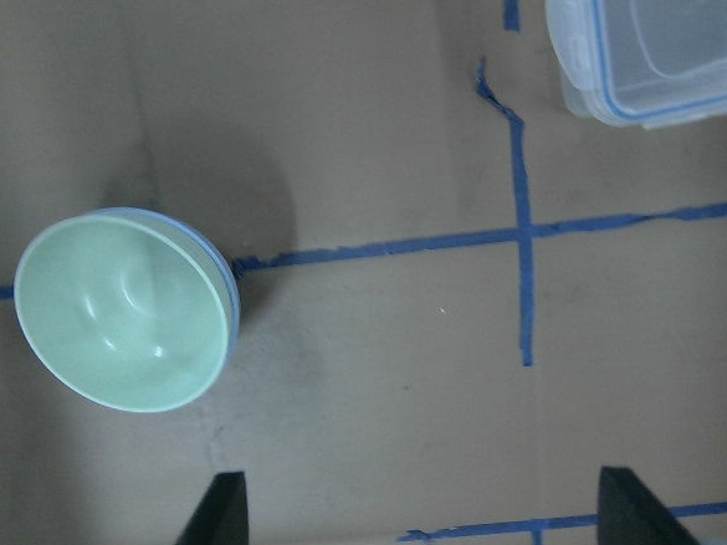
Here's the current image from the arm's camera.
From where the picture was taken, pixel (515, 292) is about 41 centimetres away.
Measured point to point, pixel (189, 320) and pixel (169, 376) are 4 centimetres apart.
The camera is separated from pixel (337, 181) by 40 centimetres.
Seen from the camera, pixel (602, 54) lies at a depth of 30 centimetres.
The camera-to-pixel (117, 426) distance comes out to 46 centimetres.
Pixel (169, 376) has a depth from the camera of 41 centimetres.
